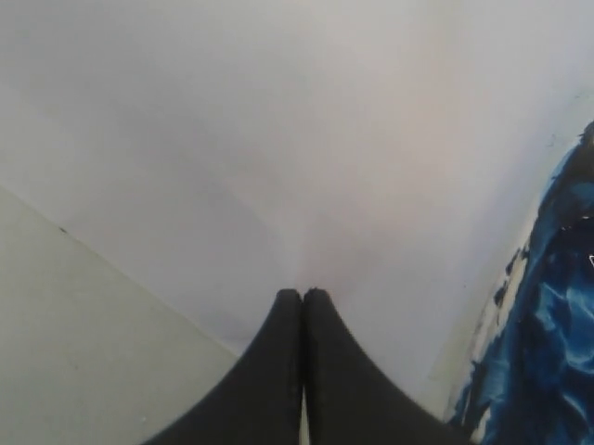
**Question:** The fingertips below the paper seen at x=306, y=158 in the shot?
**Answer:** yes

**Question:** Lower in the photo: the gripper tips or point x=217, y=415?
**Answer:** point x=217, y=415

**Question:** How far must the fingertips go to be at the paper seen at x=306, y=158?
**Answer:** 0.051m

